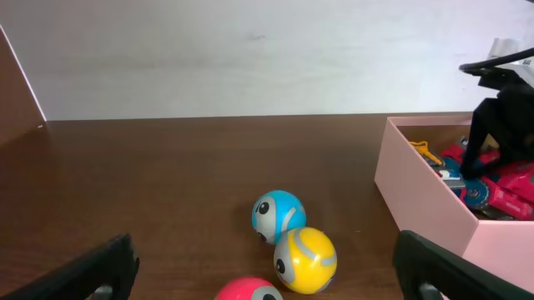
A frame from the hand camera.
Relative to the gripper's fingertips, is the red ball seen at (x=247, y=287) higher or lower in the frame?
lower
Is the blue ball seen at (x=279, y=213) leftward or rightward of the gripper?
right
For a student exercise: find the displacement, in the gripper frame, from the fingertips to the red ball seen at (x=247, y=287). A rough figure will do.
left: 1 centimeter, down: 11 centimeters and forward: 7 centimeters
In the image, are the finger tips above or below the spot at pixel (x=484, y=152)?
below
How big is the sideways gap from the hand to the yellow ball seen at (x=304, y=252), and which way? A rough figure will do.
right: 3 centimeters
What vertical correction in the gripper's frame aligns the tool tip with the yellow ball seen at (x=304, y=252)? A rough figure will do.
down: 11 centimeters
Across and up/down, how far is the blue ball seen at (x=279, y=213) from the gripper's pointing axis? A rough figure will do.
right: 1 centimeter and down: 11 centimeters
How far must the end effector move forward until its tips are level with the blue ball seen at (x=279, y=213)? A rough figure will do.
approximately 15 centimeters
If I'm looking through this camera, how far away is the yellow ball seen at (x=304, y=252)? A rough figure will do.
approximately 23 centimeters
